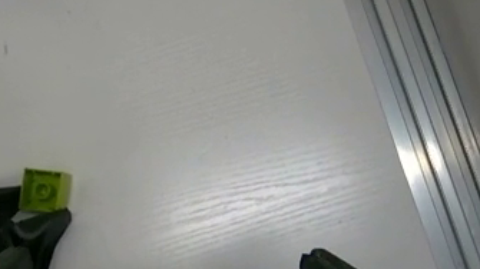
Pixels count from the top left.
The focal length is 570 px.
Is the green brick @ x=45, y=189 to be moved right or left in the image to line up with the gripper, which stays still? right
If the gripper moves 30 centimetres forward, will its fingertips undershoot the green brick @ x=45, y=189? no
